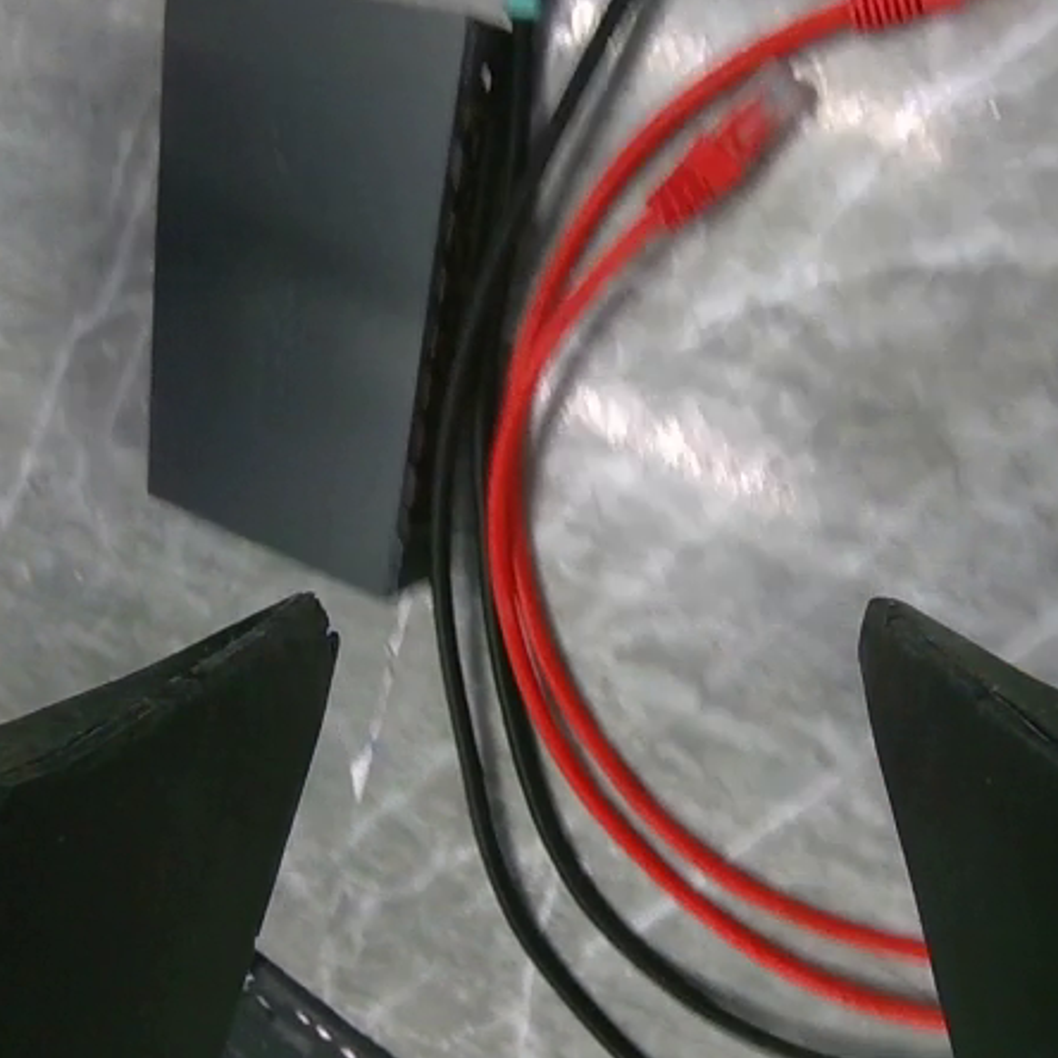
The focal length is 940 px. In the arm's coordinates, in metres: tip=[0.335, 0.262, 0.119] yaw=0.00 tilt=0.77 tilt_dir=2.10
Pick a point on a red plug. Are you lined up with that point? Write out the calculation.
Red plug: pixel (775, 103)
Going straight down, the gripper lands at: (786, 493)
Offset right in the picture ≈ -0.005 m
Offset up in the picture ≈ 0.093 m
Picture right, in the arm's axes = (cos(yaw), sin(yaw)) = (cos(0.00), sin(0.00)) = (1.000, 0.000)
Picture up, in the arm's axes = (-sin(yaw), cos(yaw)) = (0.000, 1.000)
Move = offset right × picture right + offset up × picture up = -0.005 × (1.000, 0.000) + 0.093 × (0.000, 1.000) = (-0.005, 0.093) m
Target = tip + move = (0.335, 0.262) + (-0.005, 0.093) = (0.330, 0.355) m
Distance to move = √((-0.005)² + 0.093²) = 0.093 m
Lined up (within 0.02 m)? 0.093 ≥ 0.02, so no
